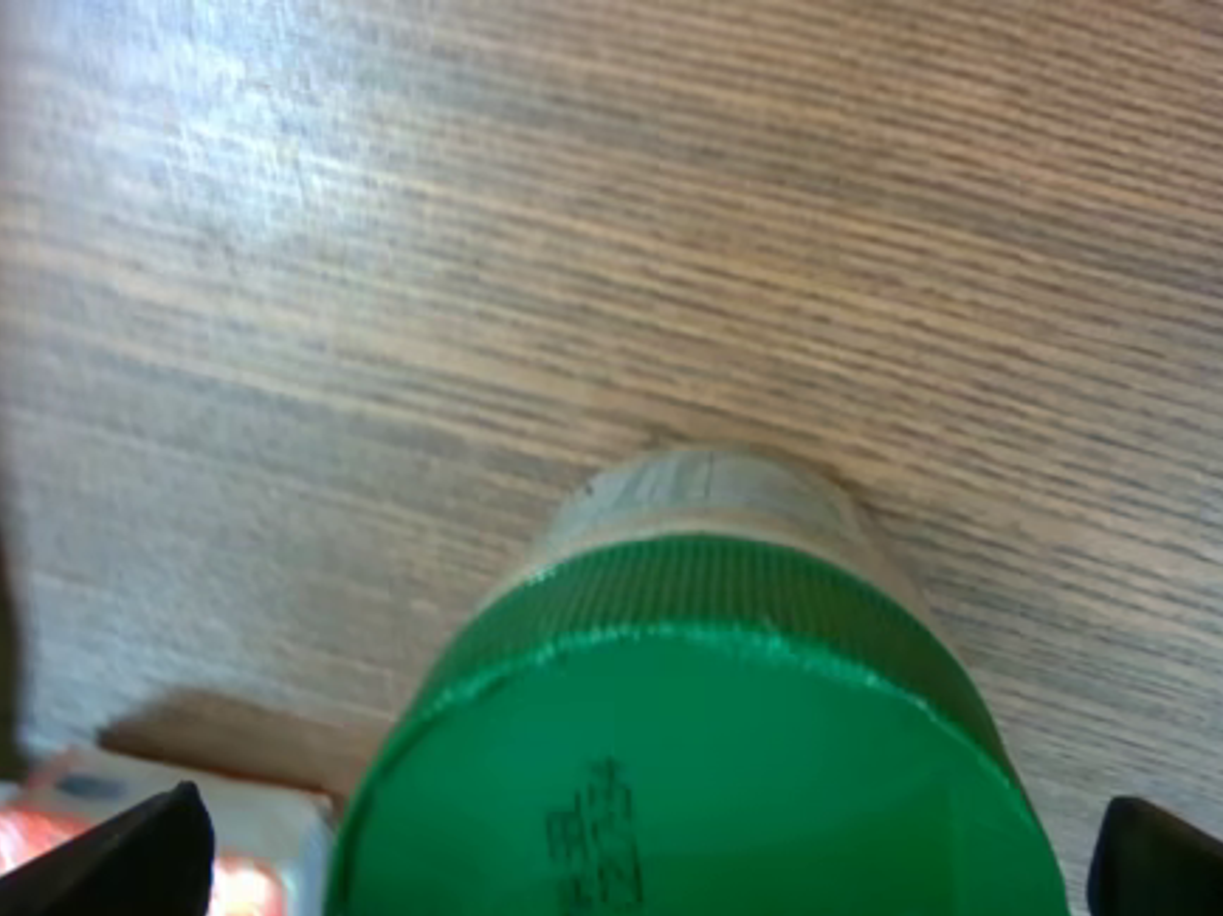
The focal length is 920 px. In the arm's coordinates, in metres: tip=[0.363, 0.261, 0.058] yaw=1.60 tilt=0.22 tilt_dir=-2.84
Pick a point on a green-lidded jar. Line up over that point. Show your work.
Green-lidded jar: pixel (694, 818)
Where the gripper would land: (648, 841)
Error right in the image ≈ 0.004 m
Error up in the image ≈ 0.014 m
Image right, in the arm's axes = (cos(yaw), sin(yaw)) = (cos(1.60), sin(1.60)) = (-0.029, 1.000)
Image up, in the arm's axes = (-sin(yaw), cos(yaw)) = (-1.000, -0.029)
Move = error right × image right + error up × image up = 0.004 × (-0.029, 1.000) + 0.014 × (-1.000, -0.029) = (-0.014, 0.004) m
New position = tip + move = (0.363, 0.261) + (-0.014, 0.004) = (0.349, 0.265) m
Distance to move = √((-0.014)² + 0.004²) = 0.015 m
Already lined up (within 0.02 m)? 0.015 < 0.02, so yes
